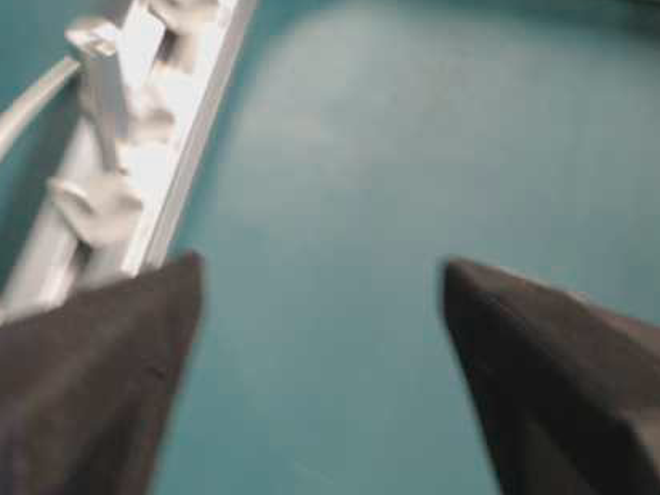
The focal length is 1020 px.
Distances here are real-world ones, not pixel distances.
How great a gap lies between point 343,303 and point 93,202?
81mm

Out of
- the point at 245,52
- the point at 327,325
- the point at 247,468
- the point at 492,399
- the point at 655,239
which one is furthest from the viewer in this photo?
the point at 245,52

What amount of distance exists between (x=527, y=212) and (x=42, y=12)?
185 mm

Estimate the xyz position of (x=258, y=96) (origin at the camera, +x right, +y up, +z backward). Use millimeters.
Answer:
(-24, 52, -348)

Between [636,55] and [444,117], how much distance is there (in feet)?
0.26

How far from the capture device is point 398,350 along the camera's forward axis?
0.30 m

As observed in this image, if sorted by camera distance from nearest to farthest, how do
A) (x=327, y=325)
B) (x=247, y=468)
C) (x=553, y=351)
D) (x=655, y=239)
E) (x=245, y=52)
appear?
1. (x=553, y=351)
2. (x=247, y=468)
3. (x=327, y=325)
4. (x=655, y=239)
5. (x=245, y=52)

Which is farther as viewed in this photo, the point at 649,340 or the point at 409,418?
the point at 409,418

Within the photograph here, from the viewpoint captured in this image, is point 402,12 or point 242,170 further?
point 402,12

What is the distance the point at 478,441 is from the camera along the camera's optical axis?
0.29 meters

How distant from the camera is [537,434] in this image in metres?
0.14

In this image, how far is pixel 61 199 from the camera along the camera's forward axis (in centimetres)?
27.8

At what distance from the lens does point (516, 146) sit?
1.131 ft

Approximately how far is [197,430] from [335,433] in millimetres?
38

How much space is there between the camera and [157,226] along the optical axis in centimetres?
28.7

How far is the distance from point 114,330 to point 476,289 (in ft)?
0.18

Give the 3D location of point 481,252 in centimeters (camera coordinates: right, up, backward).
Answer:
(4.7, -0.1, -32.1)

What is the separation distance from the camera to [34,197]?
319mm

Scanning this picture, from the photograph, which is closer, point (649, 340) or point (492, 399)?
point (649, 340)

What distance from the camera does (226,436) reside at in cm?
28.3

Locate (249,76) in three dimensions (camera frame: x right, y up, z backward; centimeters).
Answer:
(-2.8, 6.0, -35.3)

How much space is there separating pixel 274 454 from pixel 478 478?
0.185 feet

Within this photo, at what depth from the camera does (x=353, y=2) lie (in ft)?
1.23
